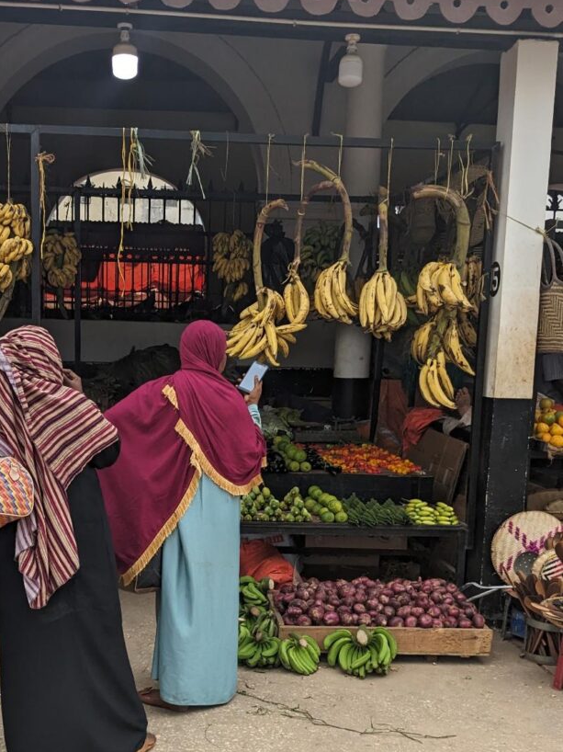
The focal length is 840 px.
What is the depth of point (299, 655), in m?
4.660
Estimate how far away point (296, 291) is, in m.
5.438
